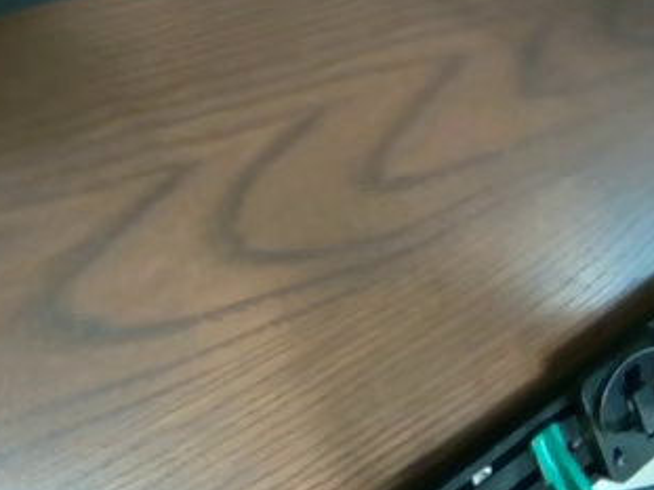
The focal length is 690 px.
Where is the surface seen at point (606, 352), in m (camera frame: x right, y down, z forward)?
(0.176, 0.070, 0.462)

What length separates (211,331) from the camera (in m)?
0.334

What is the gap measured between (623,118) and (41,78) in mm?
398

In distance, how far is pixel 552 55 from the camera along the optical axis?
0.485 metres

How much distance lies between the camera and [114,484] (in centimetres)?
29.9

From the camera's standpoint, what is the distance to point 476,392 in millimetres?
418

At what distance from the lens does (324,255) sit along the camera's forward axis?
0.373m

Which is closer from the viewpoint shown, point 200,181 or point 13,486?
point 13,486

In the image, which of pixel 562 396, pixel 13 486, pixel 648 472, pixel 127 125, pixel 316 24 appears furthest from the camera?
pixel 648 472

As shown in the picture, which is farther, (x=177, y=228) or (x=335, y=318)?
(x=335, y=318)

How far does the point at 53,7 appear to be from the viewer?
310 millimetres

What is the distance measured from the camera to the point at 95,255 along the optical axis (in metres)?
0.307

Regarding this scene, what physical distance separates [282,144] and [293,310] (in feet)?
0.290

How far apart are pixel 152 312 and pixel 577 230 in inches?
11.68

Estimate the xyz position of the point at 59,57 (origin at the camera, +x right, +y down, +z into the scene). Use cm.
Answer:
(-12.5, -8.8, 30.9)

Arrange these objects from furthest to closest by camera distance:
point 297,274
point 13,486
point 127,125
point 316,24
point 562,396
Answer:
point 562,396 > point 316,24 > point 297,274 > point 127,125 > point 13,486

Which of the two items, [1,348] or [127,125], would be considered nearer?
[1,348]

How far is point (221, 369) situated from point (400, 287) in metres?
0.118

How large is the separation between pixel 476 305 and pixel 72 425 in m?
0.247

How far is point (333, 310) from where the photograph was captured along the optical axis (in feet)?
1.222

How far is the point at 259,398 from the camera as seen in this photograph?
13.52 inches

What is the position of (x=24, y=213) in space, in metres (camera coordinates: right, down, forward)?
(-0.136, -0.015, 0.292)

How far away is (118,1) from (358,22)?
0.140 m
